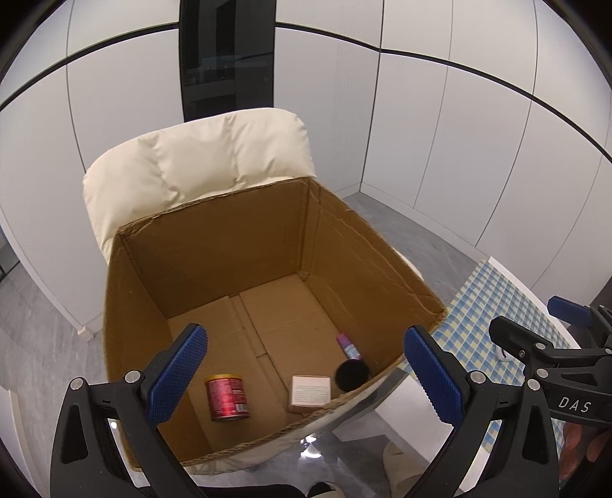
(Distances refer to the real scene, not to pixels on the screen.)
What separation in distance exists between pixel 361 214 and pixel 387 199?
25.0 cm

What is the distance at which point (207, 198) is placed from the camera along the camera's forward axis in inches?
11.30

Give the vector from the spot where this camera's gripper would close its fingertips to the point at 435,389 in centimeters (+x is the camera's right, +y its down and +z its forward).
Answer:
(5.0, 1.5, -6.1)

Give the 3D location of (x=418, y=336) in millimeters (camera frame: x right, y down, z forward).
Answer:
(50, 34, 91)

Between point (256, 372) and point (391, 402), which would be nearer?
point (391, 402)

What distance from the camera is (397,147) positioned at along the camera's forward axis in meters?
1.24

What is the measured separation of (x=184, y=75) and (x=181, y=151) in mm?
409

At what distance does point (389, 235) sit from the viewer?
1.29 meters

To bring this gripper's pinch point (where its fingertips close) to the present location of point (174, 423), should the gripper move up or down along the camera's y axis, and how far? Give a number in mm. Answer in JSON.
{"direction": "down", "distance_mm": 152}

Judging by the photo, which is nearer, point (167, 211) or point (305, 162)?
point (167, 211)

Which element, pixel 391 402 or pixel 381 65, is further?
pixel 381 65

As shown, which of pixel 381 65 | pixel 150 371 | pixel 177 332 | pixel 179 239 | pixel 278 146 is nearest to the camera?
pixel 150 371

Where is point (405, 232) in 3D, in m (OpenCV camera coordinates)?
(0.605, -0.161, 1.317)

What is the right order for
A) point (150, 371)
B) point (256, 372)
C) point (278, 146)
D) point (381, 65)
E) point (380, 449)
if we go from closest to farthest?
point (150, 371) → point (256, 372) → point (278, 146) → point (380, 449) → point (381, 65)

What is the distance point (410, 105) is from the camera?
1024 millimetres

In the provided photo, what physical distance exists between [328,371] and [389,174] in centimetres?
136.7

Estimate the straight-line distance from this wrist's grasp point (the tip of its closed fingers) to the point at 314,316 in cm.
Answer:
30.0

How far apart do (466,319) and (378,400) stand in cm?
24.1

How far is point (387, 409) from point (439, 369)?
27.2 cm

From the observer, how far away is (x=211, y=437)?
9.97 inches

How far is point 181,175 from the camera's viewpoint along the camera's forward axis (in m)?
0.41

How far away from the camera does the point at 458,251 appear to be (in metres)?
1.22

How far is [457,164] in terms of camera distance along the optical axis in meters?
1.01

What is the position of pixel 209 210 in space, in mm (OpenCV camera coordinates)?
(-129, -66, 296)

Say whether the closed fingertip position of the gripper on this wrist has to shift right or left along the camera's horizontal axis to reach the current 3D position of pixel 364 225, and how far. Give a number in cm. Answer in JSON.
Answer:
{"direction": "right", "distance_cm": 7.3}

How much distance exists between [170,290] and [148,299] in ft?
0.14

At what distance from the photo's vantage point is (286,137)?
18.37 inches
